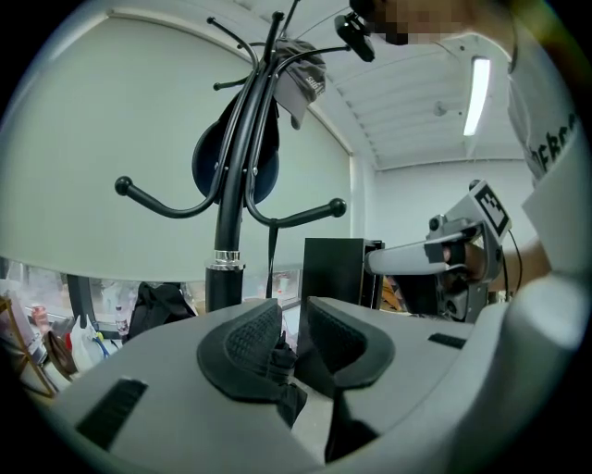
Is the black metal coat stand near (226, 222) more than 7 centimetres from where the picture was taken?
Yes

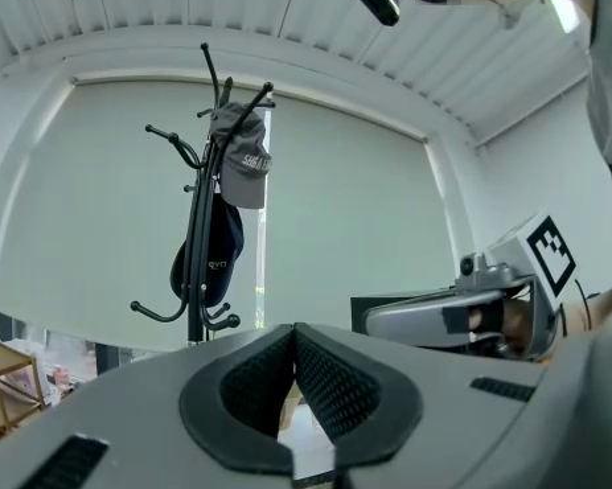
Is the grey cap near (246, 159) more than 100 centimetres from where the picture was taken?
No

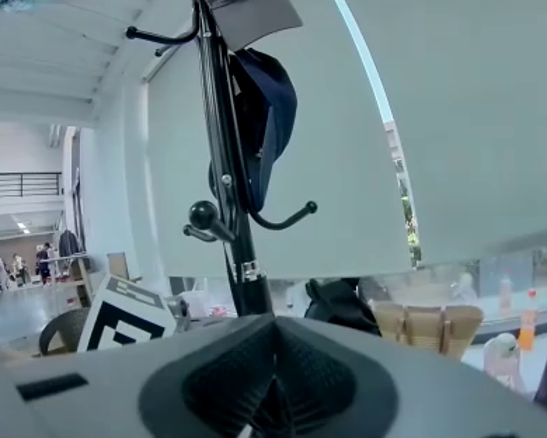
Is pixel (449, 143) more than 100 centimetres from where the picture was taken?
No

